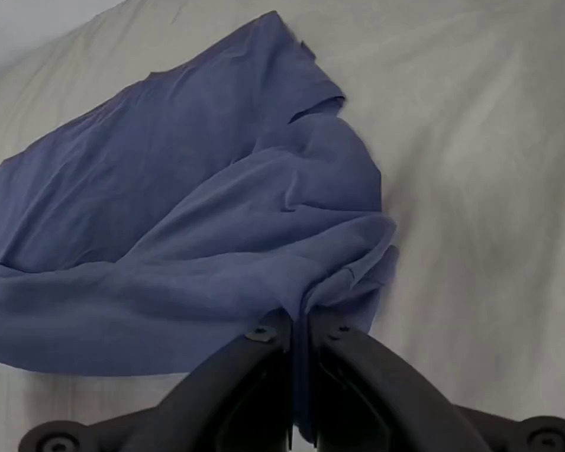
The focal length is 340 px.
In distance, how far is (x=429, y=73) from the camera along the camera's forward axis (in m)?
0.264

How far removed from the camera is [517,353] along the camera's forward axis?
165 mm

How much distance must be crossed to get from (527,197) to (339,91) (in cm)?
18.6

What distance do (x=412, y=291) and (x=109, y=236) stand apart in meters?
0.260

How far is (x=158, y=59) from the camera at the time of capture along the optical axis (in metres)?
0.453

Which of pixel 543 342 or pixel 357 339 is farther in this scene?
pixel 543 342

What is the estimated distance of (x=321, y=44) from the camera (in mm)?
333

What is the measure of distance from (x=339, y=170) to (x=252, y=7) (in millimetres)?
369

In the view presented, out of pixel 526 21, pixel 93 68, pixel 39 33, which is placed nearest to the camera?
pixel 526 21

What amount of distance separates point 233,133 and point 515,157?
0.238m

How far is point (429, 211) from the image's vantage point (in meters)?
0.220

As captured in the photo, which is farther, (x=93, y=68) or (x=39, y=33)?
(x=39, y=33)

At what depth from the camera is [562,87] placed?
0.683ft

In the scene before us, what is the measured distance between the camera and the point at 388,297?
0.686 ft

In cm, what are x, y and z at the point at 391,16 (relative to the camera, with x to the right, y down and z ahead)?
(12.4, -23.5, 31.7)

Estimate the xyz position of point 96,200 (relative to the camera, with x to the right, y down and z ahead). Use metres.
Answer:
(-0.188, -0.019, 0.307)

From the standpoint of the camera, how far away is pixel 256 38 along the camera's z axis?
334 millimetres

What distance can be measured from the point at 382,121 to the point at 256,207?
0.427 ft

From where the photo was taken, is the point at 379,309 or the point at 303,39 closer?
the point at 379,309

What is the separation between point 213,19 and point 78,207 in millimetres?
358

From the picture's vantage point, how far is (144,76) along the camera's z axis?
439mm

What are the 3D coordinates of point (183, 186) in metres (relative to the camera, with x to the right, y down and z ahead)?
(-0.087, -0.033, 0.287)

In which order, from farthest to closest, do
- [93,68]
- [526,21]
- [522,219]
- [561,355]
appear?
[93,68] → [526,21] → [522,219] → [561,355]
